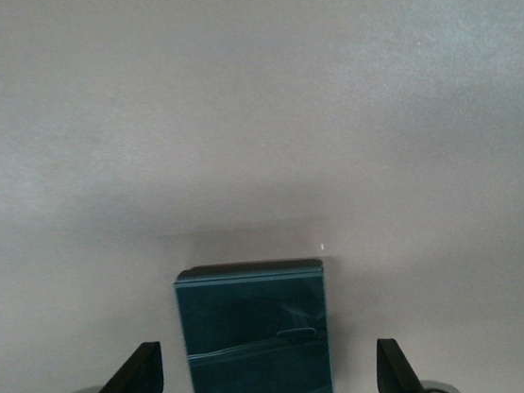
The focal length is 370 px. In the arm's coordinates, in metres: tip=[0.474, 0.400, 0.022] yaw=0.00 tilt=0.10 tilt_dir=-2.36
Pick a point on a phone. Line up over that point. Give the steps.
Phone: pixel (258, 341)
Spot straight below the gripper: (272, 333)
Gap right in the picture ~ -0.007 m
Gap up in the picture ~ -0.005 m
Picture right, in the arm's axes = (cos(yaw), sin(yaw)) = (cos(0.00), sin(0.00)) = (1.000, 0.000)
Picture up, in the arm's axes = (-sin(yaw), cos(yaw)) = (0.000, 1.000)
Move = gap right * picture right + gap up * picture up = -0.007 * (1.000, 0.000) + (-0.005) * (0.000, 1.000) = (-0.007, -0.005) m
Goal = tip + move = (0.474, 0.400) + (-0.007, -0.005) = (0.467, 0.395) m
Distance to move = sqrt((-0.007)**2 + (-0.005)**2) = 0.009 m
Lined up already (within 0.02 m)? 0.009 < 0.02, so yes
